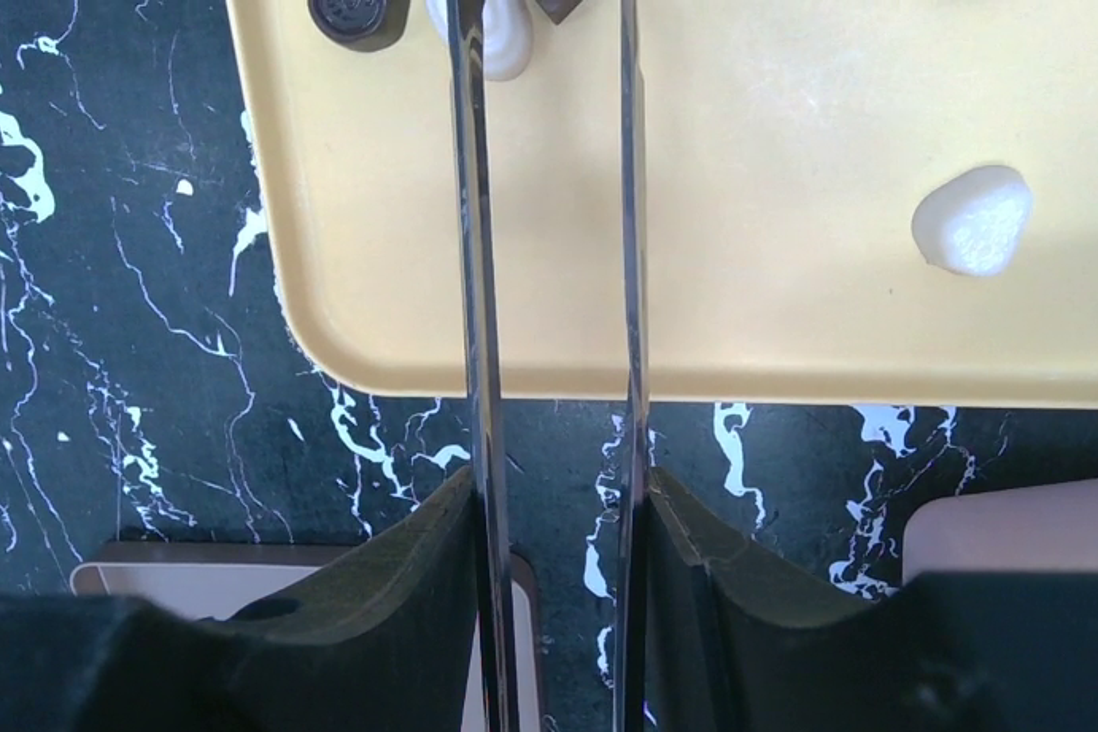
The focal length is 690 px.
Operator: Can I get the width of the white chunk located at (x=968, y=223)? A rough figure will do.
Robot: 1 inch
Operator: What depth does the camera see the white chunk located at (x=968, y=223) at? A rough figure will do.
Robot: 8 inches
